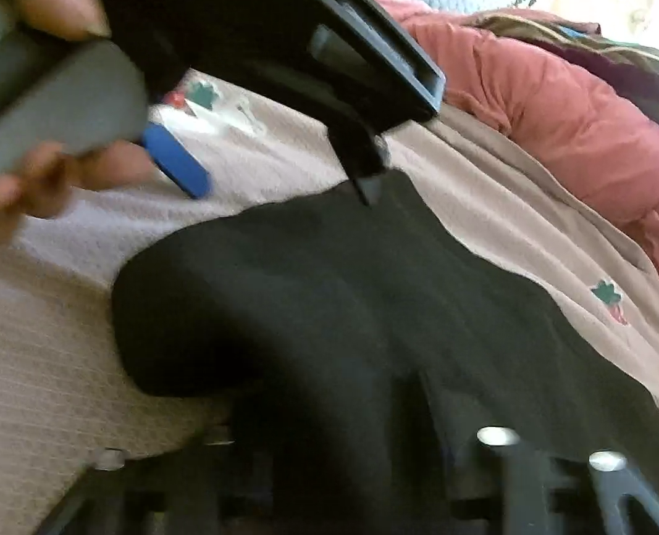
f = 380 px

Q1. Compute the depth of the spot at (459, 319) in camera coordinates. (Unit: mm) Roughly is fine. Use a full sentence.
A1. The z-distance from the camera to the spot at (459, 319) is 166 millimetres.

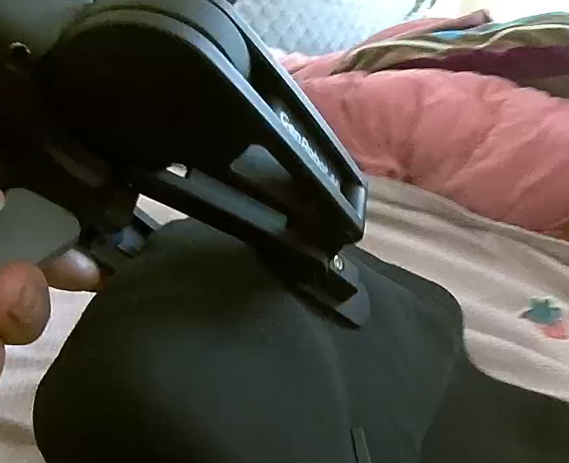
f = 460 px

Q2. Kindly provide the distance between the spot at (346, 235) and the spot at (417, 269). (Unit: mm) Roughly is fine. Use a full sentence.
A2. Measured in 3D, the distance from the spot at (346, 235) to the spot at (417, 269) is 300 millimetres.

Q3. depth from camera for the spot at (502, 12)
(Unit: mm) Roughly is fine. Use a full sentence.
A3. Measured from the camera, the spot at (502, 12) is 2263 millimetres away.

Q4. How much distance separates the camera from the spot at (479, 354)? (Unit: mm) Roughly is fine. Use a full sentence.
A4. In this image, the depth of the spot at (479, 354) is roughly 295 millimetres.

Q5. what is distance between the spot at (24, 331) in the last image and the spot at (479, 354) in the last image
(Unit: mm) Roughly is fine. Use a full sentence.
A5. The spot at (479, 354) in the last image lies at a distance from the spot at (24, 331) in the last image of about 295 millimetres.

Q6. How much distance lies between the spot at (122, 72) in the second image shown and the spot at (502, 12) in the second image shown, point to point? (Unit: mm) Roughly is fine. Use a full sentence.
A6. In the real scene, the spot at (122, 72) in the second image shown and the spot at (502, 12) in the second image shown are separated by 2869 millimetres, point to point.

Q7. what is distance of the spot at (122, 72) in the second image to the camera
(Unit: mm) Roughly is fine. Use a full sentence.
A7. The distance from the camera to the spot at (122, 72) in the second image is 72 millimetres.

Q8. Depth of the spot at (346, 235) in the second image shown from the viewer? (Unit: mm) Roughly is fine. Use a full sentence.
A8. The camera is separated from the spot at (346, 235) in the second image shown by 127 millimetres.

